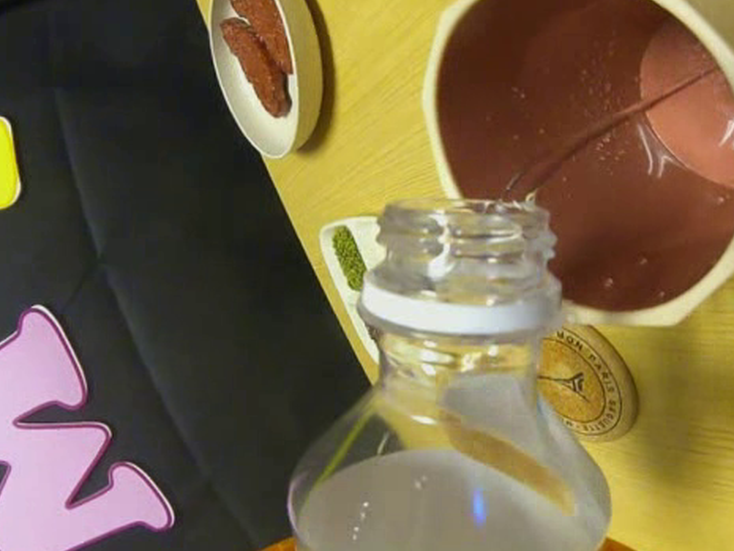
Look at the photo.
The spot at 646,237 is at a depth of 13.1 cm.
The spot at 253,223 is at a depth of 69.7 cm.
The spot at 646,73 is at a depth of 15.1 cm.
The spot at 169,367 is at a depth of 62.8 cm.
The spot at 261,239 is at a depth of 69.6 cm.
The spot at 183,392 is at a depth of 62.7 cm.
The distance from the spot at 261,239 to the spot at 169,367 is 22.9 cm.
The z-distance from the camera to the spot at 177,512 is 59.0 cm.
